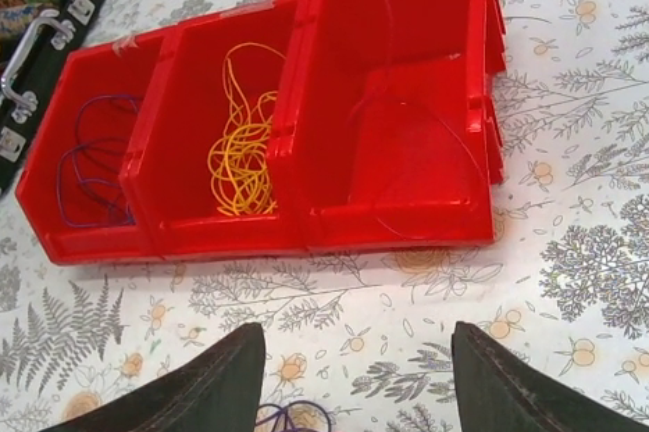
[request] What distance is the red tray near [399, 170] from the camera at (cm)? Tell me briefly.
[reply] The distance from the camera to the red tray near [399, 170] is 38.1cm.
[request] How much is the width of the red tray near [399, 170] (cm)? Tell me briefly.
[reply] Measured across, the red tray near [399, 170] comes to 17.9cm.
